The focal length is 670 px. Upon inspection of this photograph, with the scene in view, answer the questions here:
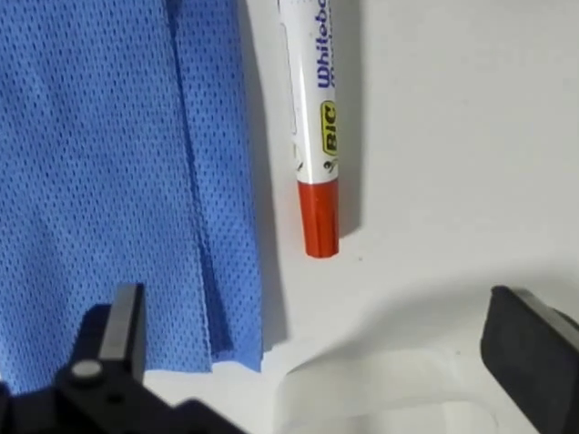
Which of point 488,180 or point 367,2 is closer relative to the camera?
point 367,2

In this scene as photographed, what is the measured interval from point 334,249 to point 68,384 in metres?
0.203

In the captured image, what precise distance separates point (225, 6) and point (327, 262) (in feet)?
0.415

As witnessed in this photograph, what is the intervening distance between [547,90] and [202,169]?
15.0 cm

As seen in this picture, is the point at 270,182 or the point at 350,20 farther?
the point at 270,182

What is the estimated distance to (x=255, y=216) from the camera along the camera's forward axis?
0.297 metres

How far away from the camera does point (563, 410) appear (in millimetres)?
142

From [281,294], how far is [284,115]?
3.49 inches

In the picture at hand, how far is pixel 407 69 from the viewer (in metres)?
0.290

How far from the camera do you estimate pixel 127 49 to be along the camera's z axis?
25.9cm

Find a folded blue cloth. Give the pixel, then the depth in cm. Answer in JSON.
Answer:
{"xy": [63, 149], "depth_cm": 27.5}

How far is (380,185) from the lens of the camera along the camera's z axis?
1.012 feet

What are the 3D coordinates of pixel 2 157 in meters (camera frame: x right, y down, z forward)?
(-0.122, -0.025, 0.271)

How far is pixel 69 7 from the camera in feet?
0.809

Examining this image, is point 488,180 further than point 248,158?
Yes

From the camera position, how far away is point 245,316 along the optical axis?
320 mm

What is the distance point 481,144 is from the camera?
0.307 metres

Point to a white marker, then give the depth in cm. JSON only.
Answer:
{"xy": [308, 58], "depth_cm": 26.2}

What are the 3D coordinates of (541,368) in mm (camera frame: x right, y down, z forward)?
(52, 32, 148)
